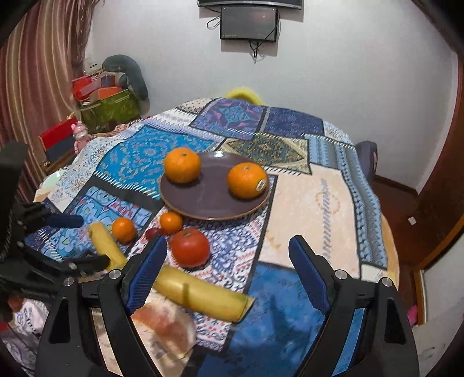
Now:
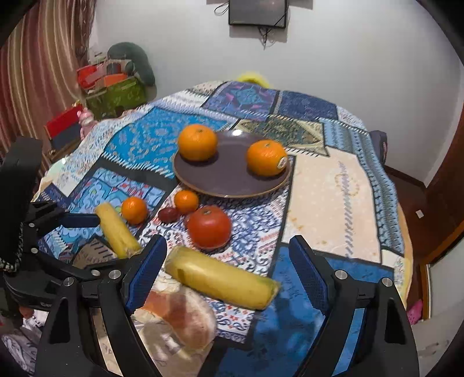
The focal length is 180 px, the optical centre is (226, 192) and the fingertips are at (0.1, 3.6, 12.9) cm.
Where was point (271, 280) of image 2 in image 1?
[246, 296]
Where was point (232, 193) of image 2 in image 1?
[213, 215]
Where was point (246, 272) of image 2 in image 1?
[223, 288]
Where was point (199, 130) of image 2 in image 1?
[183, 154]
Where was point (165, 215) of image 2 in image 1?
[151, 235]
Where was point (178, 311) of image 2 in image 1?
[161, 321]
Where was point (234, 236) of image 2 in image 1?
[213, 255]
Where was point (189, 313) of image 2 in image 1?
[171, 323]
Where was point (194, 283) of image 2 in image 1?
[175, 297]
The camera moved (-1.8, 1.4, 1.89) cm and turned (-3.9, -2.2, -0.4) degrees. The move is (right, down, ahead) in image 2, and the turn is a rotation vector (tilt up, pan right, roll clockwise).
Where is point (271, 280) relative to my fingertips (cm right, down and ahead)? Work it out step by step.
Same point in image 1: (246, 296)
Lens distortion: too large to triangulate
Depth by eye ≈ 15.7 cm
Right of the camera ≈ 4.4 cm
Down from the camera ≈ 8.7 cm
Offset = (right, down, depth) − fingertips = (4.4, 8.7, 15.7) − (0.1, 3.6, 12.9) = (4.3, 5.1, 2.8) cm
Between the fingers? no
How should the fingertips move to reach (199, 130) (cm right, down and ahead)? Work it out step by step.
Same point in image 1: (183, 154)
Lens distortion: too large to triangulate
Depth by eye ≈ 28.0 cm
Right of the camera ≈ -4.4 cm
Down from the camera ≈ -10.1 cm
Offset = (right, down, depth) − fingertips = (-4.4, -10.1, 28.0) − (0.1, 3.6, 12.9) = (-4.5, -13.7, 15.1) cm
Between the fingers? no
